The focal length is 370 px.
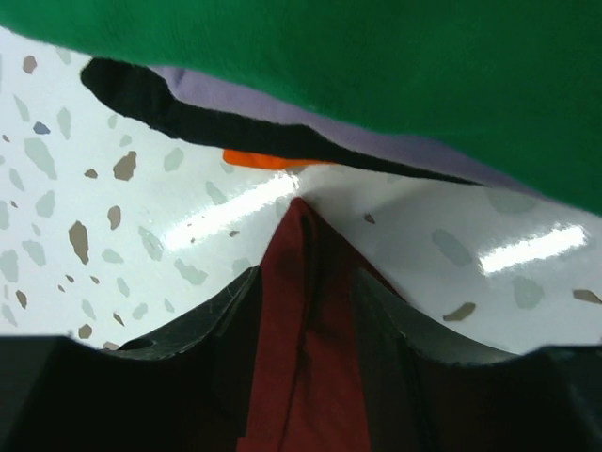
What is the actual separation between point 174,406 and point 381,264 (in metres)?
0.11

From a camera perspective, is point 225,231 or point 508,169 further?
point 225,231

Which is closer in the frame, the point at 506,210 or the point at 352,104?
the point at 352,104

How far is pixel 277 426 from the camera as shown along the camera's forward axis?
19.0cm

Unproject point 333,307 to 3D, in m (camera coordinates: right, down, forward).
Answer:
(0.011, 0.034, 0.165)

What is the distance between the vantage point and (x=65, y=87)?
0.603ft

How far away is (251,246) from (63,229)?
0.391 ft

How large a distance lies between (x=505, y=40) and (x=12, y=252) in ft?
0.92

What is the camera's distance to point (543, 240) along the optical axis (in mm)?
136

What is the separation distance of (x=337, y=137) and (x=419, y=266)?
0.295 ft

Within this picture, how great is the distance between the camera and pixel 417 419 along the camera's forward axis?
62 mm

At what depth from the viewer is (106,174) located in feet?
0.62

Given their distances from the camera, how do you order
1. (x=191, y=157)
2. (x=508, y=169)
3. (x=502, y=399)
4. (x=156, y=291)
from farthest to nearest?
(x=156, y=291)
(x=191, y=157)
(x=508, y=169)
(x=502, y=399)

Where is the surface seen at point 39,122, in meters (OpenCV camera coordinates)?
(-0.144, -0.058, 0.195)

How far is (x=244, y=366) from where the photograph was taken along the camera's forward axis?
4.14 inches

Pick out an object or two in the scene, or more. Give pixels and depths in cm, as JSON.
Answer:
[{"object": "green t-shirt", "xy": [395, 75], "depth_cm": 4.7}]

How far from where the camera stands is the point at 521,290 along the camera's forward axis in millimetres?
143

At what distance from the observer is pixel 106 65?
0.415ft
